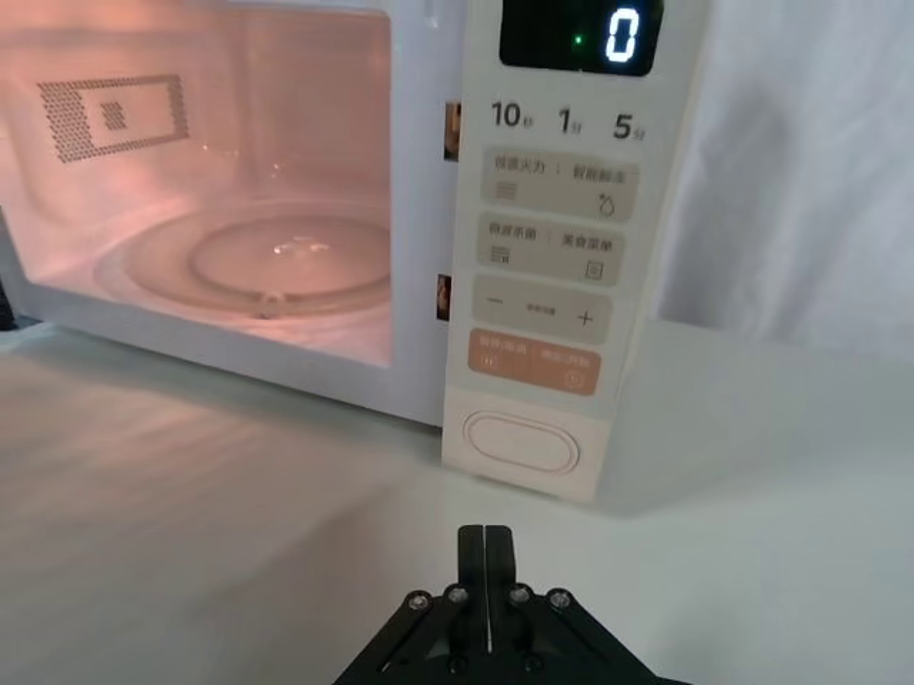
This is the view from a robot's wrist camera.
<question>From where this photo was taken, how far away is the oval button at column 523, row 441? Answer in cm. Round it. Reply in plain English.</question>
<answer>Measured from the camera, the oval button at column 523, row 441 is 27 cm away.</answer>
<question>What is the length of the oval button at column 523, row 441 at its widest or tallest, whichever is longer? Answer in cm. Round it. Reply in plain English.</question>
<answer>The longest visible dimension of the oval button at column 523, row 441 is 6 cm.</answer>
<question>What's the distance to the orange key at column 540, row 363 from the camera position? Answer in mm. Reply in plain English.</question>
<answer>Measured from the camera, the orange key at column 540, row 363 is 250 mm away.</answer>
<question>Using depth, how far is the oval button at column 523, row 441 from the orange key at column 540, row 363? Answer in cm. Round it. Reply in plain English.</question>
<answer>The direct distance between the oval button at column 523, row 441 and the orange key at column 540, row 363 works out to 5 cm.</answer>
